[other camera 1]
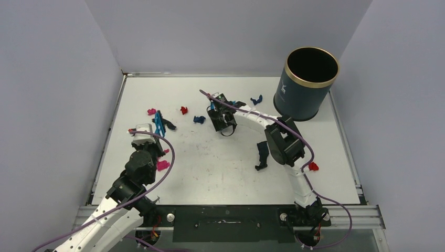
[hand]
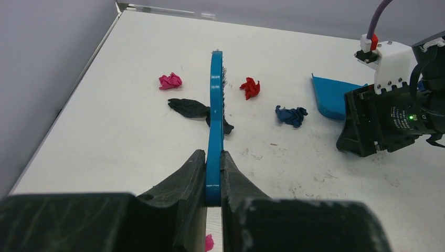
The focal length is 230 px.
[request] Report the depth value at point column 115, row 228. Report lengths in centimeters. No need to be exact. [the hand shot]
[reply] about 3 centimetres
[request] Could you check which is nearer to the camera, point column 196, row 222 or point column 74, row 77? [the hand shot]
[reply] point column 196, row 222
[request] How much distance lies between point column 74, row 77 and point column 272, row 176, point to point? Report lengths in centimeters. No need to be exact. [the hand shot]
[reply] about 46 centimetres
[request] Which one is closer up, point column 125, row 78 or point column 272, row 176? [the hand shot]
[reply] point column 272, row 176
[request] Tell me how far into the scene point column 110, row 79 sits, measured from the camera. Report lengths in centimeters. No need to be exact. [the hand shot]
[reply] about 47 centimetres
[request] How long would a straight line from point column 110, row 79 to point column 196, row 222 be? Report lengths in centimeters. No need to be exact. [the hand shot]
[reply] about 47 centimetres
